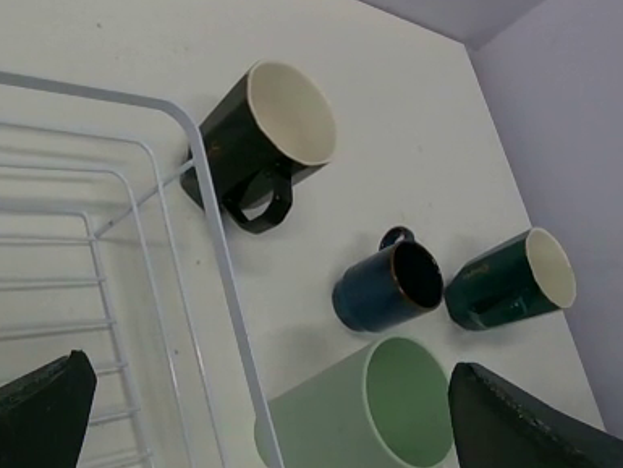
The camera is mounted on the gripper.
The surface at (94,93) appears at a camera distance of 339 millimeters.
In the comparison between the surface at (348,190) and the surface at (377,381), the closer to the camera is the surface at (377,381).
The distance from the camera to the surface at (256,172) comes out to 442 millimeters.
